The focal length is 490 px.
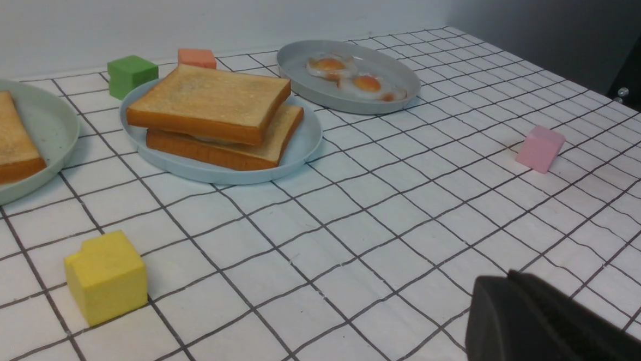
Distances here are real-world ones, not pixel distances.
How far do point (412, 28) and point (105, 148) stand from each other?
623 millimetres

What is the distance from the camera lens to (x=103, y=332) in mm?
276

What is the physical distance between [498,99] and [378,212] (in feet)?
1.188

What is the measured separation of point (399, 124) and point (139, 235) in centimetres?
33.0

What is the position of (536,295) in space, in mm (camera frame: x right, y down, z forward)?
(44, 23, 101)

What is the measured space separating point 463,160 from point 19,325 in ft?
1.383

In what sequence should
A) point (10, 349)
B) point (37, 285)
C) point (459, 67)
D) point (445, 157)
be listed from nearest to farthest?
point (10, 349)
point (37, 285)
point (445, 157)
point (459, 67)

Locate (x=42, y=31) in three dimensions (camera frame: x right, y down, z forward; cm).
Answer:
(-27.9, -15.0, 49.5)

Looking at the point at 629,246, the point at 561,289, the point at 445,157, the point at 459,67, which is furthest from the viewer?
the point at 459,67

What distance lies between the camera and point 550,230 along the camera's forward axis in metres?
0.448

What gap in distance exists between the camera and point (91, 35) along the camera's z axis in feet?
1.735

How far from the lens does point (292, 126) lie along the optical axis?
47.7 cm

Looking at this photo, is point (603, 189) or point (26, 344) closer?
point (26, 344)

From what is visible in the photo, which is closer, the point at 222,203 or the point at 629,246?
the point at 222,203

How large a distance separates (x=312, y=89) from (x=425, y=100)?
16.7cm

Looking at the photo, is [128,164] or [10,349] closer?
[10,349]

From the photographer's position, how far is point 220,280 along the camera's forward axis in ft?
1.064

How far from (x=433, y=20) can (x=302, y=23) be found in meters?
0.310

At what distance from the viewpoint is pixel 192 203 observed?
384 mm

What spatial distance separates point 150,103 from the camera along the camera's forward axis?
0.419 metres

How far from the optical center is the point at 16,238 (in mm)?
321

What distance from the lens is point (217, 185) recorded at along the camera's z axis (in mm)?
409

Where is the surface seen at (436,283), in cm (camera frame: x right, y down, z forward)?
(8.5, 7.6, 36.2)
